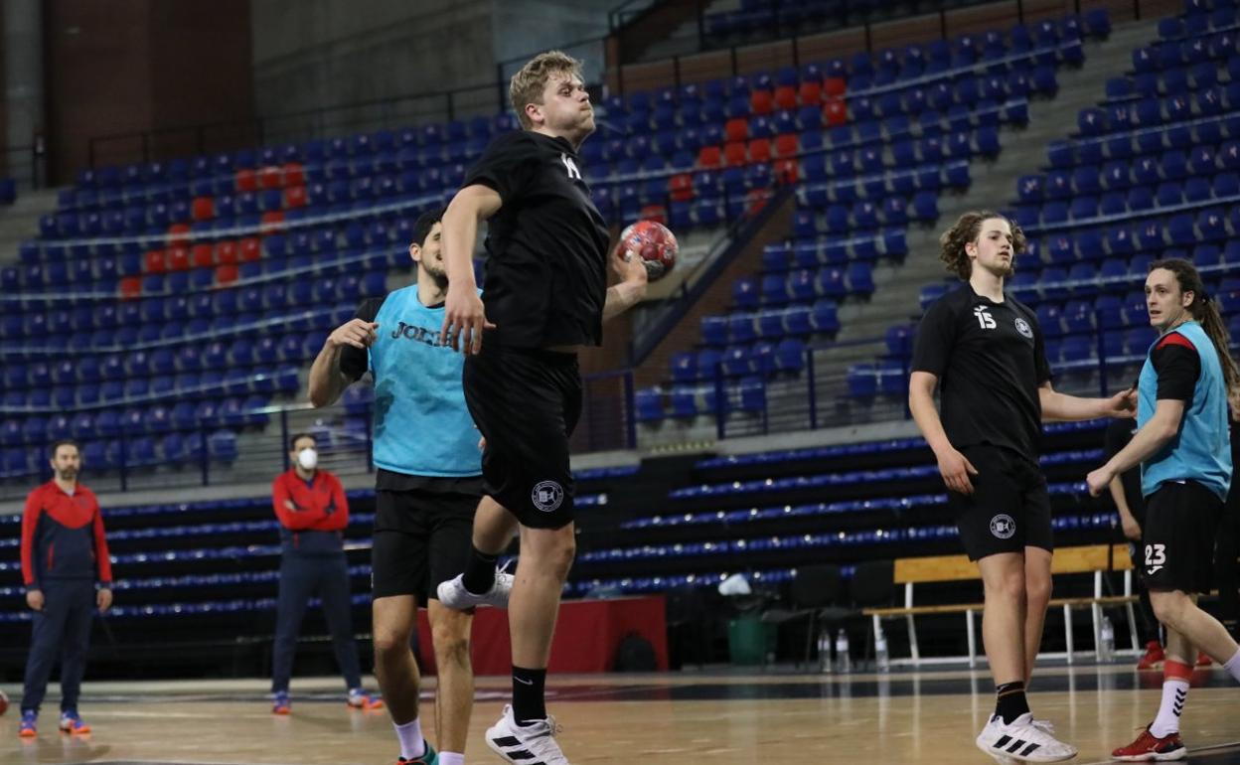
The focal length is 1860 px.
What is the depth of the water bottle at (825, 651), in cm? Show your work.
Endpoints: (825, 631), (825, 673)
Real size ≈ 35.4 cm
Size in the image = 673 - 631 = 42 px
Distance = focal length · real size / size in the image = 1860 · 35.4 / 42 = 1567.7 cm
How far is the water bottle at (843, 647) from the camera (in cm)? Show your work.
Endpoints: (840, 628), (846, 673)
Real size ≈ 38.1 cm
Size in the image = √((846 - 840)² + (673 - 628)²) = 45 px
Distance = focal length · real size / size in the image = 1860 · 38.1 / 45 = 1574.8 cm
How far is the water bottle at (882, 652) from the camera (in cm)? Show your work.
Endpoints: (879, 632), (883, 671)
Real size ≈ 33.0 cm
Size in the image = √((883 - 879)² + (671 - 632)²) = 39 px
Distance = focal length · real size / size in the image = 1860 · 33.0 / 39 = 1573.8 cm
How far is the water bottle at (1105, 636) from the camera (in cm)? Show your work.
Endpoints: (1105, 615), (1105, 661)
Real size ≈ 37.2 cm
Size in the image = 661 - 615 = 46 px
Distance = focal length · real size / size in the image = 1860 · 37.2 / 46 = 1504.2 cm
